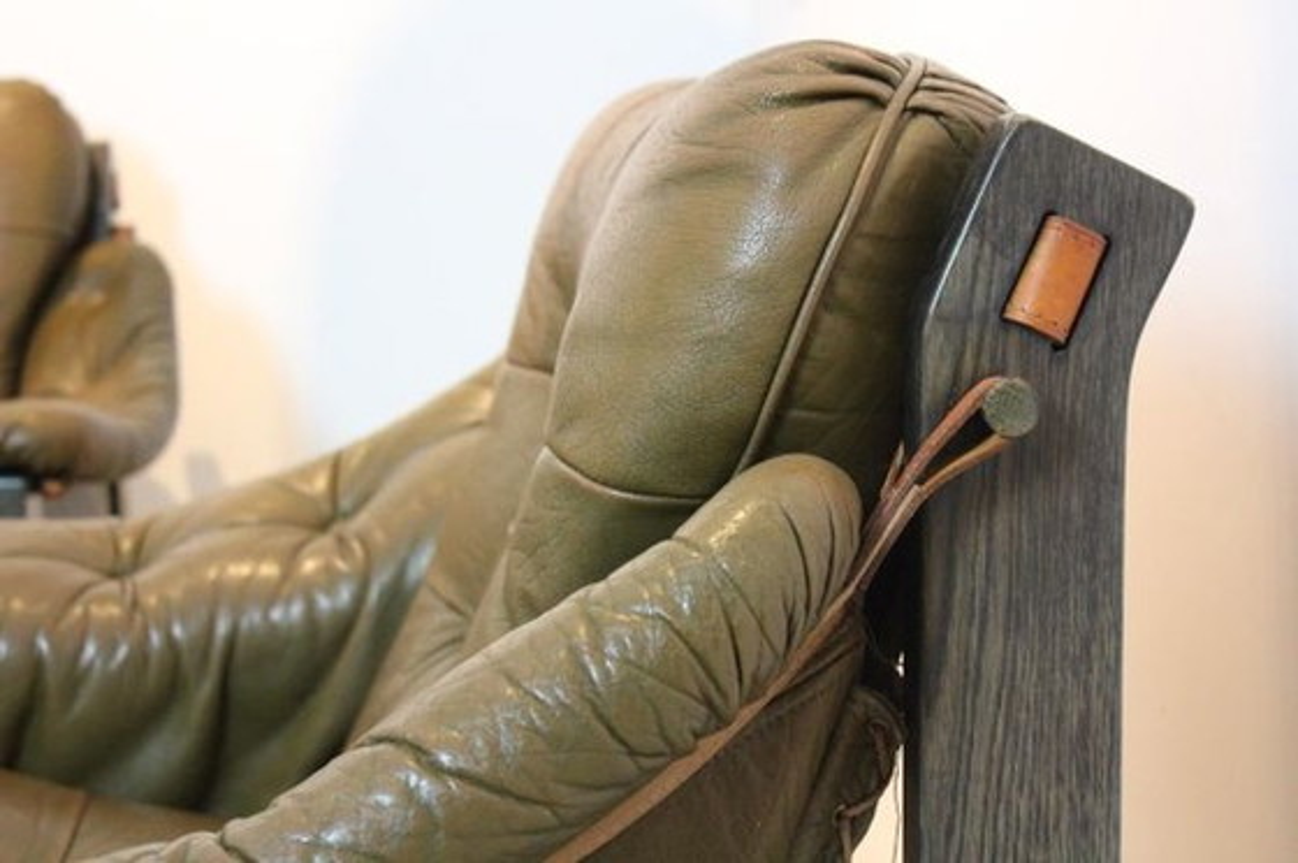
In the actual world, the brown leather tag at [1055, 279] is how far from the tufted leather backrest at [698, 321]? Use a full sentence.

The 3D distance between the brown leather tag at [1055, 279] and the tufted leather backrest at [698, 321] comes to 19.0 centimeters.

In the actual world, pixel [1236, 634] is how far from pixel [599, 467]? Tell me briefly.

The 3D distance between pixel [1236, 634] and pixel [599, 467] comes to 45.2 centimeters.

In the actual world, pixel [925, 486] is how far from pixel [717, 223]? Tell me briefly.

The 3D distance between pixel [925, 486] and pixel [717, 223] comes to 18.2 centimeters.

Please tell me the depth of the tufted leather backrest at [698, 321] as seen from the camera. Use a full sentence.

The depth of the tufted leather backrest at [698, 321] is 113.5 centimeters.

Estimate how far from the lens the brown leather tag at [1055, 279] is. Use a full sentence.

The brown leather tag at [1055, 279] sits 108.1 centimeters from the camera.

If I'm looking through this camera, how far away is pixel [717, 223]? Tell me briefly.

Pixel [717, 223] lies at roughly 113.6 centimeters from the camera.

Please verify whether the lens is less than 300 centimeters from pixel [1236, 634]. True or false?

True

